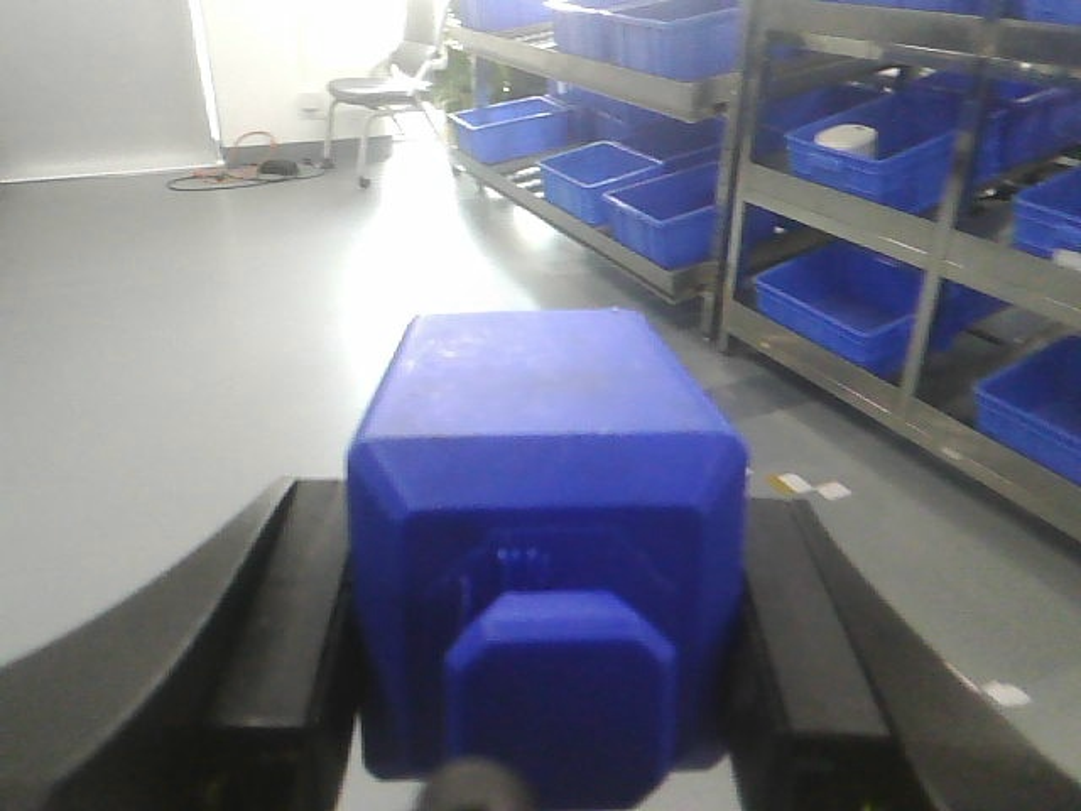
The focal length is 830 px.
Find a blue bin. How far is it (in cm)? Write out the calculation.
Position in the image: (546, 485)
Endpoints: (352, 558), (740, 558)
Size in pixels = 740 − 352 = 388 px
Actual size ≈ 4.0 cm
Distance = focal length × actual size / size in pixels = 830 × 4.0 / 388 = 8.6 cm
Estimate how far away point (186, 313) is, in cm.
274.2
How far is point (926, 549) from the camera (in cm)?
167.2
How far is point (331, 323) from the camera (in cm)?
266.2
